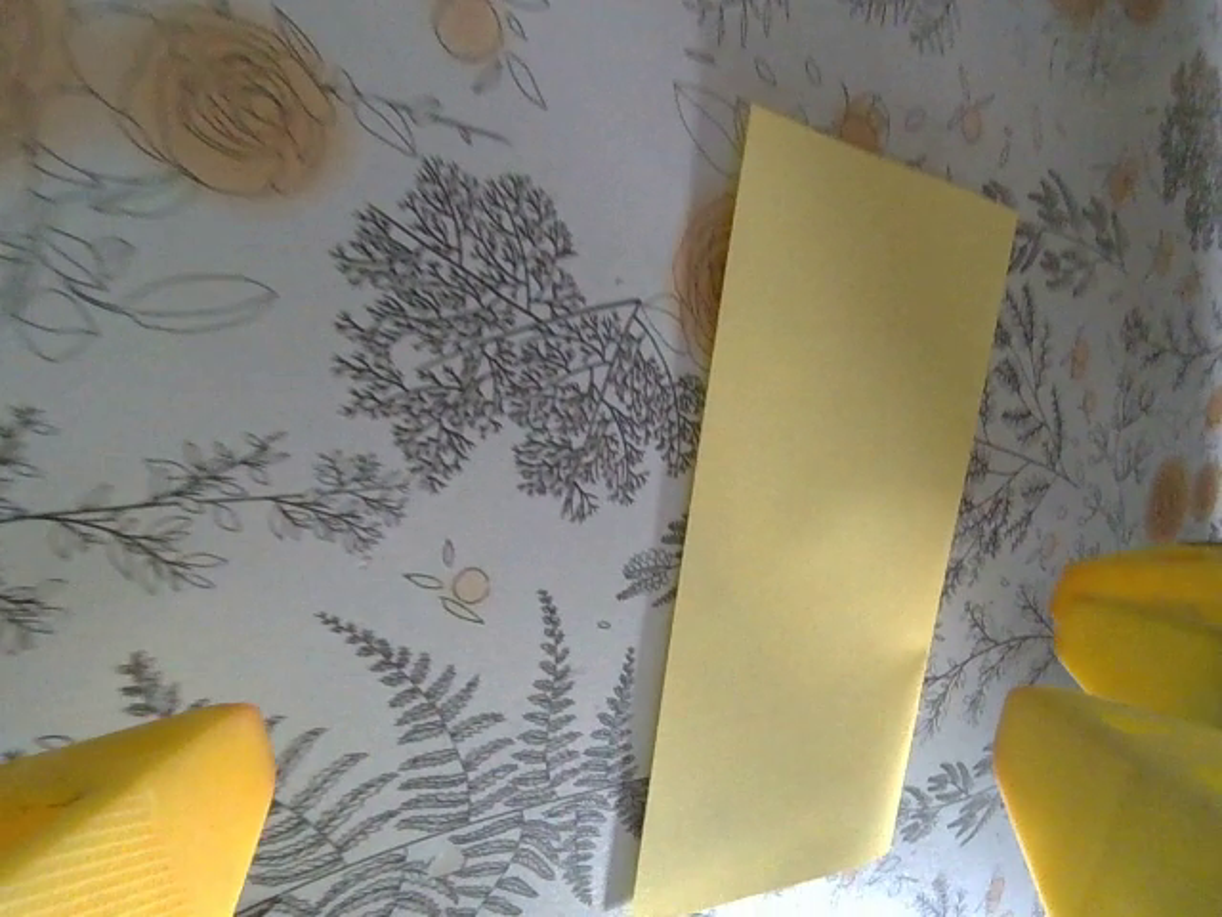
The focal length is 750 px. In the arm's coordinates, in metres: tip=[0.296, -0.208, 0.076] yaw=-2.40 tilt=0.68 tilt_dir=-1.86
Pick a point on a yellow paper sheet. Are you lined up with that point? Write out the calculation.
Yellow paper sheet: at (867, 266)
Going straight down, the gripper lands at: (450, 609)
Error right in the picture ≈ 0.116 m
Error up in the picture ≈ 0.072 m
Picture right, in the arm's axes = (cos(yaw), sin(yaw)) = (cos(-2.40), sin(-2.40)) = (-0.737, -0.675)
Picture up, in the arm's axes = (-sin(yaw), cos(yaw)) = (0.675, -0.737)
Move = error right × picture right + error up × picture up = 0.116 × (-0.737, -0.675) + 0.072 × (0.675, -0.737) = (-0.037, -0.131) m
New position = tip + move = (0.296, -0.208) + (-0.037, -0.131) = (0.259, -0.339) m
Length of the move = √((-0.037)² + (-0.131)²) = 0.136 m
Lined up (within 0.02 m)? 0.136 ≥ 0.02, so no
